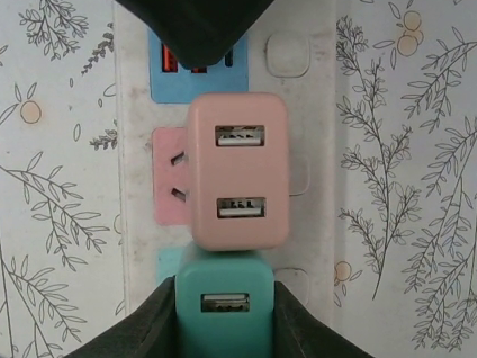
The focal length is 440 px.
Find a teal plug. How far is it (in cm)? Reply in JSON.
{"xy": [225, 354], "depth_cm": 11.6}
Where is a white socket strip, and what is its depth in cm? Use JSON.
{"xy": [309, 134], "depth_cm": 15.9}
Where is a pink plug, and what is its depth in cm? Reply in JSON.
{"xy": [240, 168], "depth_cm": 11.2}
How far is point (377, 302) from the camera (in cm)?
20.2
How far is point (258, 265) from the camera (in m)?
0.115
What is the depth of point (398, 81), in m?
0.192
